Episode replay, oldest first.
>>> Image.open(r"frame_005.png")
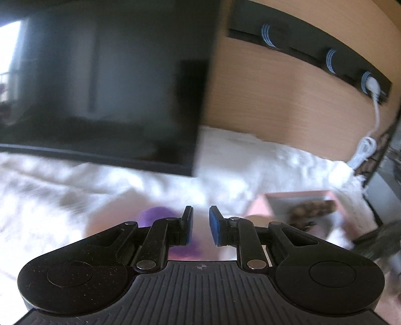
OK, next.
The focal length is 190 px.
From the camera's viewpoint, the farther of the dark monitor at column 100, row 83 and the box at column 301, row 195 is the box.
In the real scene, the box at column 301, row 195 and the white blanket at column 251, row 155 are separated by 12.2 cm, point to point.
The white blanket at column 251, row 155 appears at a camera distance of 34.6 cm.
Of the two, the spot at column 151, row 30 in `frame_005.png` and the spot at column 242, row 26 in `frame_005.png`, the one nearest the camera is the spot at column 151, row 30 in `frame_005.png`.
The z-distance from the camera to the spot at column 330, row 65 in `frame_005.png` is 25.8 cm.
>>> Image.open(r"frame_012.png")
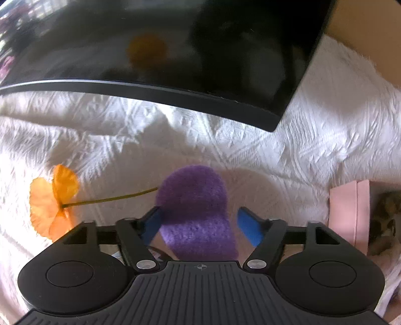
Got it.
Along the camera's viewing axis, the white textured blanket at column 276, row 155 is 18.3 cm out.
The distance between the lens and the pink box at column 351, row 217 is 13.8 cm.
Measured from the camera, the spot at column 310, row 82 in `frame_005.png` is 29.6 cm away.
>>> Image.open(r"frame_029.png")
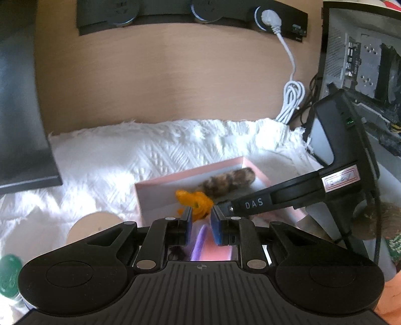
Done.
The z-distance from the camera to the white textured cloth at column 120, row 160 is 31.6 cm.
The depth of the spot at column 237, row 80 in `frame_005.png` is 32.6 cm.
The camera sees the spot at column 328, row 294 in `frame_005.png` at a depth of 3.9 cm.
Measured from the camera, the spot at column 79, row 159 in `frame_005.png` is 25.4 cm away.
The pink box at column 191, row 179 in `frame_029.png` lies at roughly 29.3 cm from the camera.
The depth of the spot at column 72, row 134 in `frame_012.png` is 17.4 cm.
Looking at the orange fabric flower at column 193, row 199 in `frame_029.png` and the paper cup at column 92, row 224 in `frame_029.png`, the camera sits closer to the paper cup.
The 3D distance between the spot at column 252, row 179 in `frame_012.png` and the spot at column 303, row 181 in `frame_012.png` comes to 6.3 cm.
